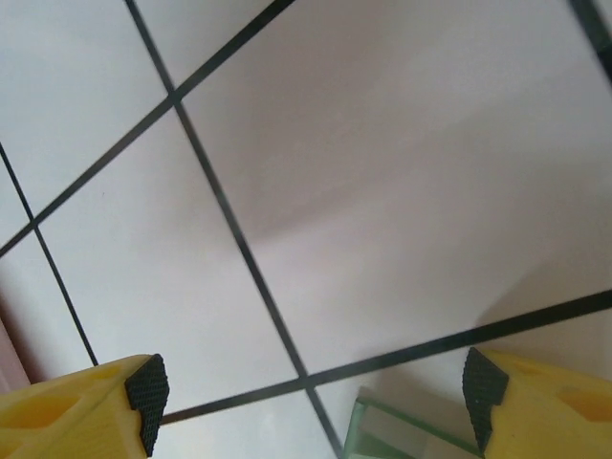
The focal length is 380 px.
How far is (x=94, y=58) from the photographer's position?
135mm

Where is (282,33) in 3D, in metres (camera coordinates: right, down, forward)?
(-0.006, -0.054, 0.102)

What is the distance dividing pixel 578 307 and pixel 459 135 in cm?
4.7

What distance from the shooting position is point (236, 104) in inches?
4.42

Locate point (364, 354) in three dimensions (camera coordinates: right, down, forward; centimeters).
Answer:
(1.7, 3.4, 10.7)

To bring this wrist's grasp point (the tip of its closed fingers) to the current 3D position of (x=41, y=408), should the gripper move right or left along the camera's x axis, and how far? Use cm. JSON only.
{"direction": "left", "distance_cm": 5.2}

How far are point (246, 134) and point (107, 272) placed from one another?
0.281 feet

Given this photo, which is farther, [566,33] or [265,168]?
[265,168]

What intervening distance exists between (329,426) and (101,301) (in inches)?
4.12

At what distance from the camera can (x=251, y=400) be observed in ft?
0.42

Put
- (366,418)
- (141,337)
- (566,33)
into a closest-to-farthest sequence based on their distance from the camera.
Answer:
(566,33) < (366,418) < (141,337)

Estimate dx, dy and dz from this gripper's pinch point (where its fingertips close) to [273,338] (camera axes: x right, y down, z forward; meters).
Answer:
(-0.012, -0.001, 0.027)

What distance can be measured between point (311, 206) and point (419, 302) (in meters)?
0.04

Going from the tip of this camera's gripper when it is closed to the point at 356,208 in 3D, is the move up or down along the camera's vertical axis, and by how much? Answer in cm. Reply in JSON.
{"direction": "up", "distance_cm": 4.1}

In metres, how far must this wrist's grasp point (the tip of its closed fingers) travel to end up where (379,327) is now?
0.02

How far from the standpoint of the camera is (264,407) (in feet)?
0.42

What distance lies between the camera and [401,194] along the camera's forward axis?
0.10 metres

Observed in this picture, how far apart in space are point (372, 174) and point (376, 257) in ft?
0.07

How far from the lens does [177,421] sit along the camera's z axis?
14.7cm

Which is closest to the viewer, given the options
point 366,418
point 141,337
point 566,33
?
point 566,33

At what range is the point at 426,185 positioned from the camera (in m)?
0.09

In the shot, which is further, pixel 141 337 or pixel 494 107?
pixel 141 337

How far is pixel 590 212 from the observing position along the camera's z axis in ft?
0.26

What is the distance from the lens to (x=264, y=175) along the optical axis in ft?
0.37

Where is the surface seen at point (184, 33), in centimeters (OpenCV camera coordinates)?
(-3.8, -6.2, 11.6)

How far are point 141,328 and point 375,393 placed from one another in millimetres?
94

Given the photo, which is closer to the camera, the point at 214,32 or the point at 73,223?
the point at 214,32
